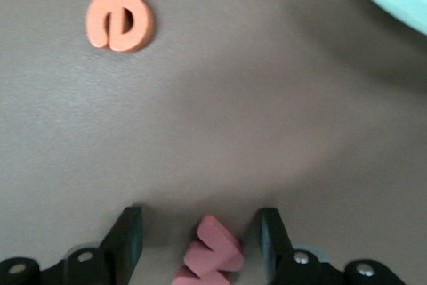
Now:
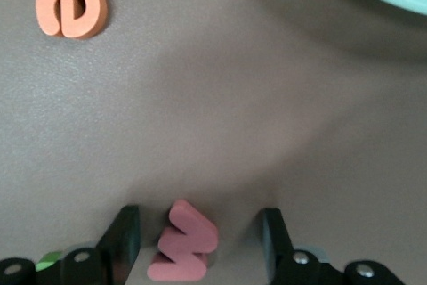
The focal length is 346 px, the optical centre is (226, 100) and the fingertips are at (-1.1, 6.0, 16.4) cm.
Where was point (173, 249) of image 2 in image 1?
[199, 265]
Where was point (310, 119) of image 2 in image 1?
[328, 138]
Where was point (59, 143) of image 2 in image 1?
[95, 151]
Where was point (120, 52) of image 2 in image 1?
[162, 68]
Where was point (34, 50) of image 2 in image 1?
[80, 60]
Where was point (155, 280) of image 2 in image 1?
out of view
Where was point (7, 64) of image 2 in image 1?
[53, 72]
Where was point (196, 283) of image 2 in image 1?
out of view
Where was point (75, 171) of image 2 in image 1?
[108, 179]
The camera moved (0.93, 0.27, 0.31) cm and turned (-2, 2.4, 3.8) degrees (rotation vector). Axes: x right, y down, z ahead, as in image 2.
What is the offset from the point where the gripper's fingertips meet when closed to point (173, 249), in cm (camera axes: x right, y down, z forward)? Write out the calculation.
Same point in image 1: (199, 265)
Lens distortion: small
With the camera's turn undone = (199, 265) rotated by (2, -2.4, -3.8) degrees = (195, 253)
Shift in x = 195 - 173 = 22 px
Pixels from centre = 195 - 226 = -31 px
Depth = (focal length · move right - pixels from centre · move ahead) / shift = (346 · 0.93 - (-31) · 0.31) / 22 = (321.78 - (-9.61)) / 22 = 331.39 / 22 = 15.1 cm
Right of the camera = (x - centre x) · depth / focal length = (173 - 226) · 15.1 / 346 = -2.3 cm
Down from the camera = (y - centre y) · depth / focal length = (249 - 100) · 15.1 / 346 = 6.5 cm
Offset = (right, down, depth) - fingertips = (-2.3, 6.5, 15.1) - (-1.1, 6.0, 16.4) = (-1.2, 0.5, -1.3) cm
Between the fingers? yes
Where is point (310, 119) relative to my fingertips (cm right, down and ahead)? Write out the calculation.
Same point in image 1: (328, 138)
Lens distortion: small
With the camera's turn undone = (328, 138) rotated by (2, -2.4, -3.8) degrees = (314, 119)
Shift in x = 314 - 310 = 4 px, too small to triangulate
Estimated depth ≈ 14.8 cm
Right of the camera = (x - centre x) · depth / focal length = (310 - 226) · 14.8 / 346 = 3.6 cm
Down from the camera = (y - centre y) · depth / focal length = (119 - 100) · 14.8 / 346 = 0.8 cm
Offset = (right, down, depth) - fingertips = (3.6, 0.8, 14.8) - (-1.1, 6.0, 16.4) = (4.7, -5.2, -1.6) cm
Between the fingers? no
